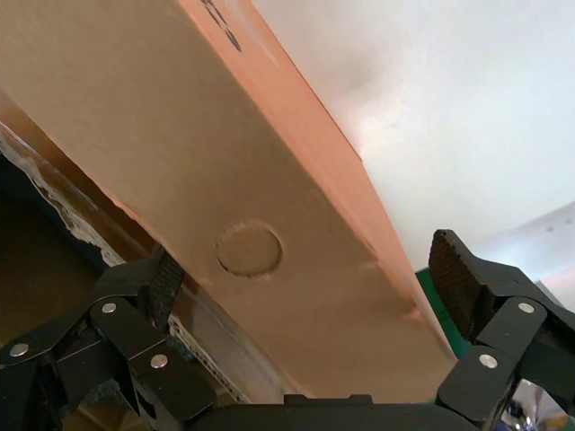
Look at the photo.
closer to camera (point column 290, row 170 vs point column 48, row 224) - Point column 290, row 170
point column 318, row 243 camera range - 11.3 centimeters
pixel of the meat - No meat in this image
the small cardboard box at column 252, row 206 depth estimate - 10.8 centimeters
